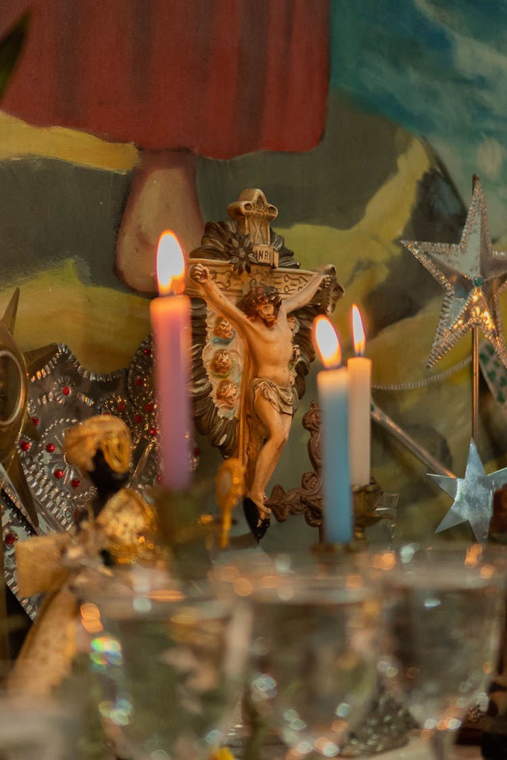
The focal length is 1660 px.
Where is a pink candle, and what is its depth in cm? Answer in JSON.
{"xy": [172, 363], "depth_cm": 106.9}
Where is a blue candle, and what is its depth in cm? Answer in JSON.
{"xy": [334, 436], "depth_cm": 116.2}
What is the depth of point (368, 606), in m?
1.119
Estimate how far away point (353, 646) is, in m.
1.119
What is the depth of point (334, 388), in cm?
117.5
